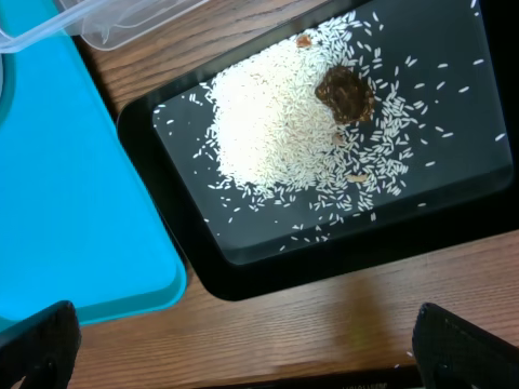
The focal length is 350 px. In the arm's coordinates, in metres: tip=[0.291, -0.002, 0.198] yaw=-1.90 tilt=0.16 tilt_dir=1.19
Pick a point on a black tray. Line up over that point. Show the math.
Black tray: at (493, 190)
Going straight down, the gripper lands at: (286, 134)
Offset right in the image ≈ 0.161 m
Offset up in the image ≈ -0.038 m
Image right, in the arm's axes = (cos(yaw), sin(yaw)) = (cos(-1.90), sin(-1.90)) = (-0.323, -0.946)
Image up, in the arm's axes = (-sin(yaw), cos(yaw)) = (0.946, -0.323)
Move = offset right · image right + offset up · image up = 0.161 · (-0.323, -0.946) + (-0.038) · (0.946, -0.323) = (-0.088, -0.140) m
Target = tip + move = (0.291, -0.002) + (-0.088, -0.140) = (0.203, -0.142) m
Length of the move = √((-0.088)² + (-0.140)²) = 0.165 m
Lined up before the move (within 0.02 m)? 0.165 ≥ 0.02, so no
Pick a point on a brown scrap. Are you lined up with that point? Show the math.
Brown scrap: at (345, 93)
Going straight down, the gripper lands at: (286, 134)
Offset right in the image ≈ 0.040 m
Offset up in the image ≈ 0.035 m
Image right, in the arm's axes = (cos(yaw), sin(yaw)) = (cos(-1.90), sin(-1.90)) = (-0.323, -0.946)
Image up, in the arm's axes = (-sin(yaw), cos(yaw)) = (0.946, -0.323)
Move = offset right · image right + offset up · image up = 0.040 · (-0.323, -0.946) + 0.035 · (0.946, -0.323) = (0.020, -0.049) m
Target = tip + move = (0.291, -0.002) + (0.020, -0.049) = (0.311, -0.051) m
Length of the move = √(0.020² + (-0.049)²) = 0.053 m
Lined up (within 0.02 m)? 0.053 ≥ 0.02, so no
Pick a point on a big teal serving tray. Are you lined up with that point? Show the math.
Big teal serving tray: at (32, 201)
Going straight down, the gripper lands at: (286, 134)
Offset right in the image ≈ -0.250 m
Offset up in the image ≈ -0.080 m
Image right, in the arm's axes = (cos(yaw), sin(yaw)) = (cos(-1.90), sin(-1.90)) = (-0.323, -0.946)
Image up, in the arm's axes = (-sin(yaw), cos(yaw)) = (0.946, -0.323)
Move = offset right · image right + offset up · image up = -0.250 · (-0.323, -0.946) + (-0.080) · (0.946, -0.323) = (0.005, 0.262) m
Target = tip + move = (0.291, -0.002) + (0.005, 0.262) = (0.296, 0.260) m
Length of the move = √(0.005² + 0.262²) = 0.262 m
Lined up (within 0.02 m)? 0.262 ≥ 0.02, so no
